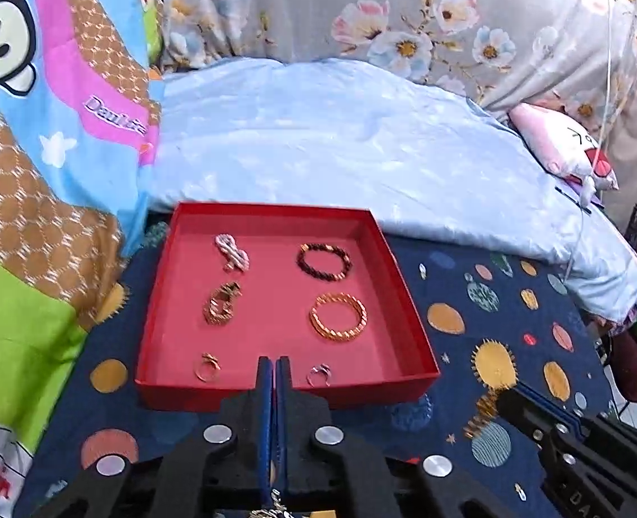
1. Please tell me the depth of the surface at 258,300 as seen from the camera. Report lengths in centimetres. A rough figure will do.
36 cm
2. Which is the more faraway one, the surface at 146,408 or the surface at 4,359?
The surface at 146,408
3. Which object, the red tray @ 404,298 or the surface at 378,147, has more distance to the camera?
The surface at 378,147
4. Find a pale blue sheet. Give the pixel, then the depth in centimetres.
358,146, 63 cm
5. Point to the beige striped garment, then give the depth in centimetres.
I can't spot any beige striped garment.
